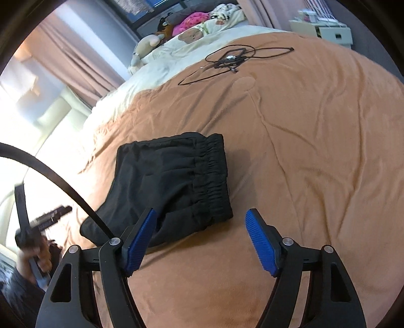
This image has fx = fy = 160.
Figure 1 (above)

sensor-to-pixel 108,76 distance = 112.2 centimetres.
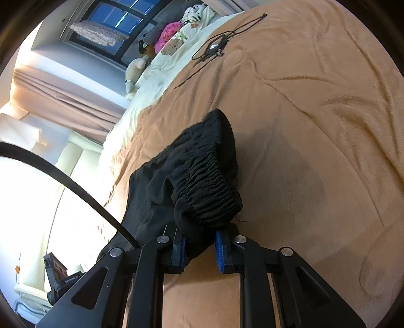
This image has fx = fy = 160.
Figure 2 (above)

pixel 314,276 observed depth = 4.2 centimetres.
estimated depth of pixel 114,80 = 128.4 centimetres.
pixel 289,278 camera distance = 4.5 centimetres.
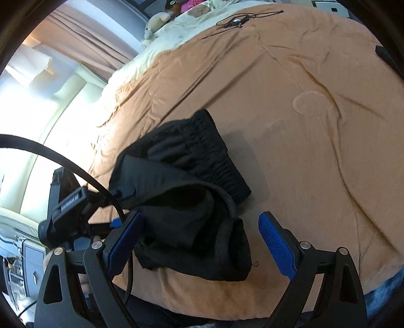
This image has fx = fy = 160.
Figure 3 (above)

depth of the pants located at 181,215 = 13.6 centimetres.
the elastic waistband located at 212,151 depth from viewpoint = 18.4 centimetres.
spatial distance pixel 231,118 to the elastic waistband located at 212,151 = 12.9 centimetres.
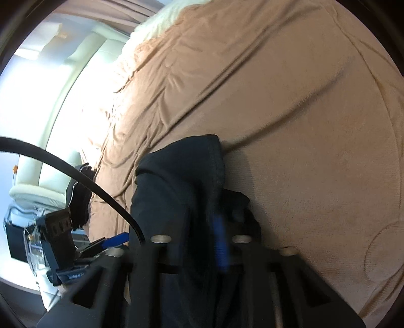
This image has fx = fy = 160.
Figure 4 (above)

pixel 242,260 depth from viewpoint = 6.4 centimetres.
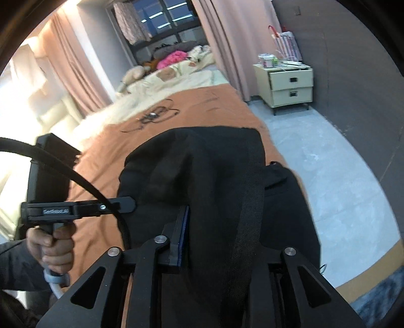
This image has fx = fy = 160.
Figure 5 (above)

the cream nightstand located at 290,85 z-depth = 99.7 centimetres.
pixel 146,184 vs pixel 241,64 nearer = Pixel 146,184.
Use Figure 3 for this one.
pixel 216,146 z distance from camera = 18.4 centimetres.
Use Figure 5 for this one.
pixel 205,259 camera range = 7.8 centimetres.
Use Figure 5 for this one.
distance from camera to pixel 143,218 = 14.9 centimetres.
